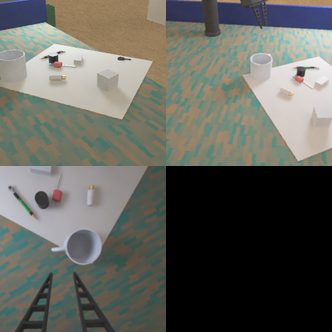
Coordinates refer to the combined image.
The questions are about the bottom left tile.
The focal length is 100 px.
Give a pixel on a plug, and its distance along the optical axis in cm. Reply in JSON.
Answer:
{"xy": [91, 195], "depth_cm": 29.2}

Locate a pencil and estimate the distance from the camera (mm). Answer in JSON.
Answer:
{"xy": [23, 204], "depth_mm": 252}

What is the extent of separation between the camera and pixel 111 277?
348 mm

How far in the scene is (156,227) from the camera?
0.377 m

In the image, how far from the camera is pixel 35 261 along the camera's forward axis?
0.277 metres

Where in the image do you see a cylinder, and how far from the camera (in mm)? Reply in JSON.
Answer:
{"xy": [41, 199], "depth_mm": 245}

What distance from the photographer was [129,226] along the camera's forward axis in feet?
1.156

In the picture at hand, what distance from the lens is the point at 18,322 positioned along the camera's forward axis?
270 millimetres

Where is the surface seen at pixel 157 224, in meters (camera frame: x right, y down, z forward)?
(0.227, -0.075, 0.376)

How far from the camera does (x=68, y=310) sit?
1.034 feet

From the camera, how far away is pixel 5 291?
256mm

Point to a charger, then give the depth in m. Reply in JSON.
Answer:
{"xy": [56, 196], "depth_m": 0.268}

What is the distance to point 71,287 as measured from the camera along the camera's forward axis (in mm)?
314

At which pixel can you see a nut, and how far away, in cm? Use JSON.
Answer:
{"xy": [10, 187], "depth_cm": 24.5}

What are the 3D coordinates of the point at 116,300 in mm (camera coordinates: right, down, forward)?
(108, 182, 358)

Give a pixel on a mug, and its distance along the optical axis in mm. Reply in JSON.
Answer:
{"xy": [82, 246], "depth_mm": 309}
